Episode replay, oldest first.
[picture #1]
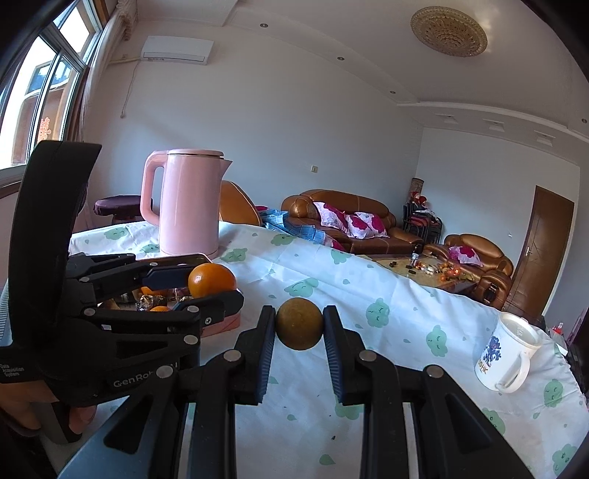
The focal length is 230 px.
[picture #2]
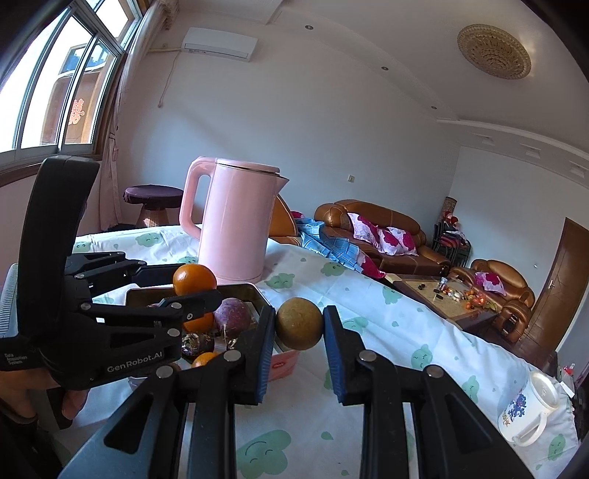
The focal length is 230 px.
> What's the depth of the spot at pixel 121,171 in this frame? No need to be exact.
Maybe 1755mm.
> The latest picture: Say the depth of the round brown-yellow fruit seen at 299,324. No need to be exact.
Approximately 108mm.
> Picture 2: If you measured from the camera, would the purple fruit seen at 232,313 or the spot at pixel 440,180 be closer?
Pretty sure it's the purple fruit seen at 232,313.
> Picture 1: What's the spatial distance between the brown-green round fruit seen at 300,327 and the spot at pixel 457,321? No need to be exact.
Approximately 364mm.
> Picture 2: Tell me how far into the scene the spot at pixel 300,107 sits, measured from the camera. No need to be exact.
Close to 2248mm.
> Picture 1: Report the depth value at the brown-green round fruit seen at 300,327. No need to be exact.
It's about 107mm away.
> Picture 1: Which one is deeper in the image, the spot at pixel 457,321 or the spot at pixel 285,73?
The spot at pixel 285,73 is the more distant one.
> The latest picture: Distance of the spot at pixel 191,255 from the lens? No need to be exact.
Its depth is about 467mm.
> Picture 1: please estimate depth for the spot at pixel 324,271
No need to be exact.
About 438mm.
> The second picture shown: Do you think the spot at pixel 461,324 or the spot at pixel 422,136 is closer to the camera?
Going with the spot at pixel 461,324.
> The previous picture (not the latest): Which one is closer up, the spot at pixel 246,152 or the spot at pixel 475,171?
The spot at pixel 246,152, it seems.
